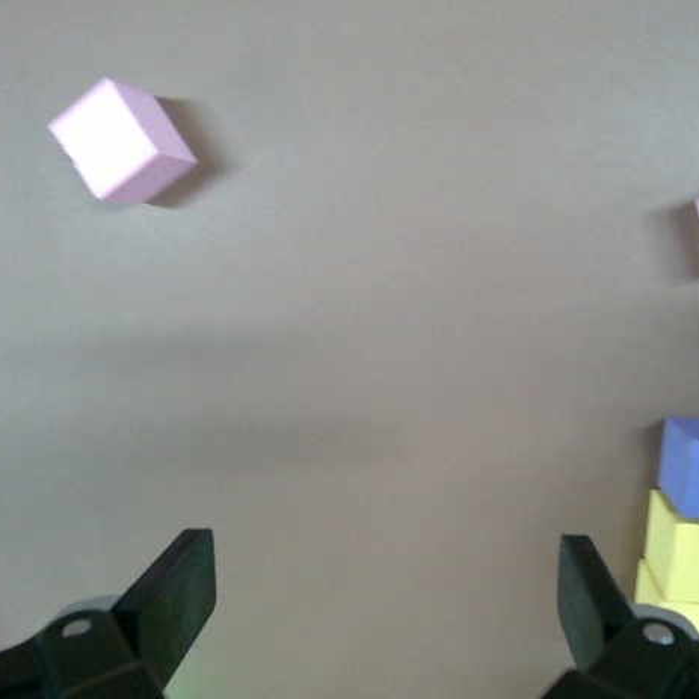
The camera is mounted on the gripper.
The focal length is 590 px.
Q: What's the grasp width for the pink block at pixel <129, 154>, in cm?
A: roughly 8.0 cm
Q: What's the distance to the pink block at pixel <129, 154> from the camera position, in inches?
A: roughly 16.4 in
